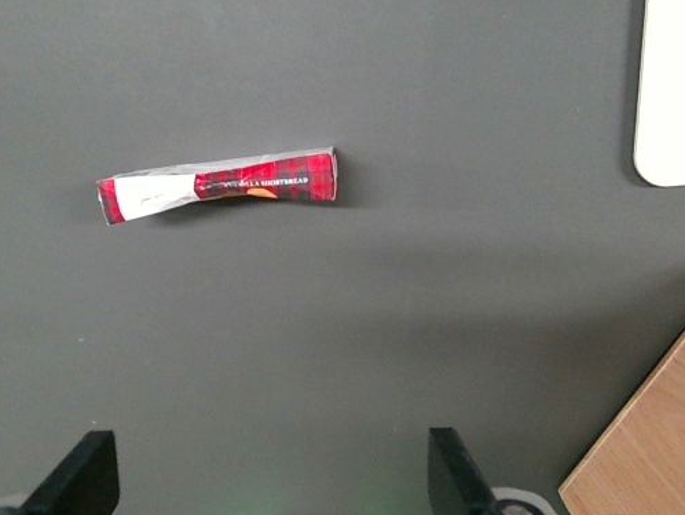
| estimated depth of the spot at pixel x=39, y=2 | 510 millimetres |
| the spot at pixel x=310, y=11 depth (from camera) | 516 millimetres |
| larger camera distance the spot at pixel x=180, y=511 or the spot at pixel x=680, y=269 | the spot at pixel x=180, y=511 |
